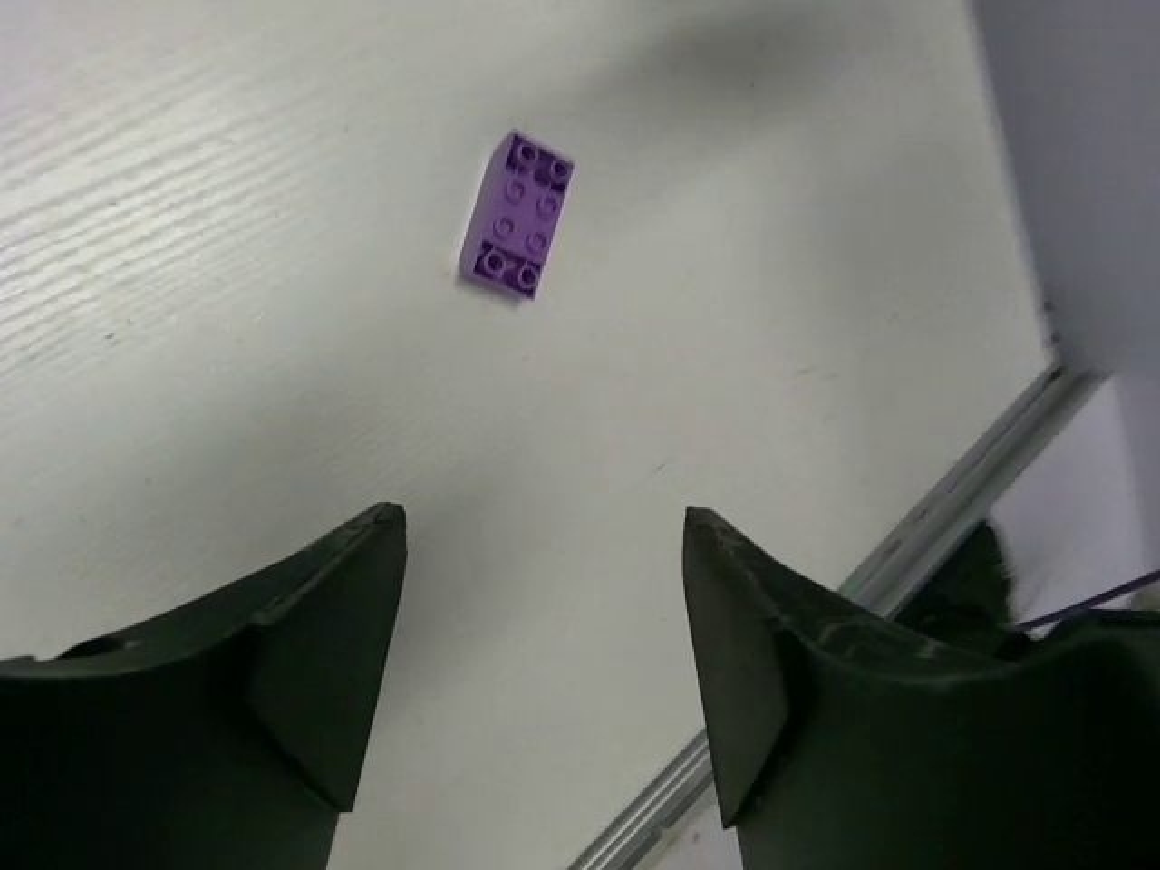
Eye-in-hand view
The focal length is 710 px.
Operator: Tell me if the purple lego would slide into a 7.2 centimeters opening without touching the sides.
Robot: yes
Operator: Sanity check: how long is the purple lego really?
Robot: approximately 6.2 centimeters
